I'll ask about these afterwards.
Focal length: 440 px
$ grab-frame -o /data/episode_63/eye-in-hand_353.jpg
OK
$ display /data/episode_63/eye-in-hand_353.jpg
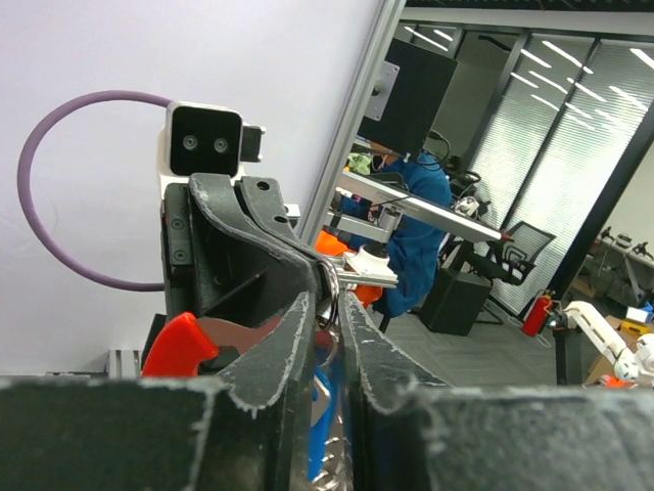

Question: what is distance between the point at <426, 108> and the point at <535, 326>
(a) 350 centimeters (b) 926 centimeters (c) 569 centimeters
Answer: a

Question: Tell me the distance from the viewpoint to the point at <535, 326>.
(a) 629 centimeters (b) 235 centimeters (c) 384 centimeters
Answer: c

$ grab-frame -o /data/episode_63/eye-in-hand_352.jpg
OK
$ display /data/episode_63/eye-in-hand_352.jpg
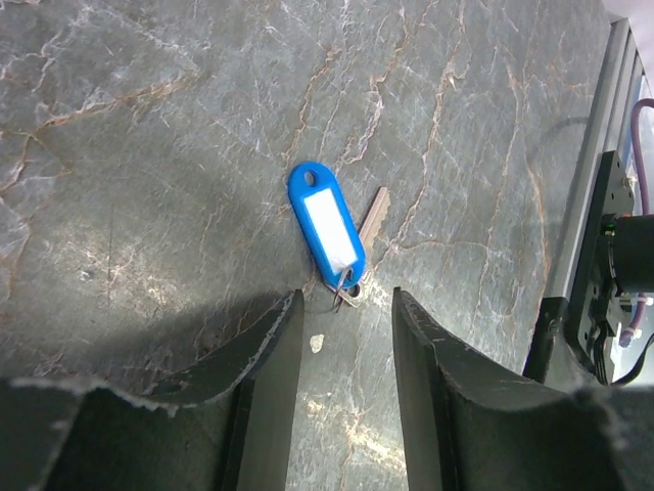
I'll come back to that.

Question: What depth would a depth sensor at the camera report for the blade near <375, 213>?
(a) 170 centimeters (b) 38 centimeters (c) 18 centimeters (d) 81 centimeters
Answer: c

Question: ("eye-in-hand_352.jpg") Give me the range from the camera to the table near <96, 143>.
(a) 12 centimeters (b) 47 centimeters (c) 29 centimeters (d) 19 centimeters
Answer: a

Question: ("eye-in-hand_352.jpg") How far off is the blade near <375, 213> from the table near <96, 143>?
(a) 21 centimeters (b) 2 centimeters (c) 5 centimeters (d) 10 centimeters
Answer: d

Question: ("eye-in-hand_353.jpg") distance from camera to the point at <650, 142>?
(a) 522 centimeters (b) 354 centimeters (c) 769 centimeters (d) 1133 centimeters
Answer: b

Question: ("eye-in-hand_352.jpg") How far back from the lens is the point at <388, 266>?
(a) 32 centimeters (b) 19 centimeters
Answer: b

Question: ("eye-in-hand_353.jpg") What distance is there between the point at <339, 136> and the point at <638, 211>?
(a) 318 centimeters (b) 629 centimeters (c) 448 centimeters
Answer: c

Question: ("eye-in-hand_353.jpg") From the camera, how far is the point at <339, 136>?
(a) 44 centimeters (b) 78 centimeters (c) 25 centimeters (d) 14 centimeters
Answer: b

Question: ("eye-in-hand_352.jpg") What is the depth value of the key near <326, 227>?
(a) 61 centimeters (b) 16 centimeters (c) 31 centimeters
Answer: b

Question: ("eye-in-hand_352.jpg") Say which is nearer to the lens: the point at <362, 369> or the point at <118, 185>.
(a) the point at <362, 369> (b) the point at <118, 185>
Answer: b

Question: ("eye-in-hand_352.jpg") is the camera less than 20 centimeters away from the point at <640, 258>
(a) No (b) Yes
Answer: a

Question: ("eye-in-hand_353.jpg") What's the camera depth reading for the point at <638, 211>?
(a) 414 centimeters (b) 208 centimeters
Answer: a

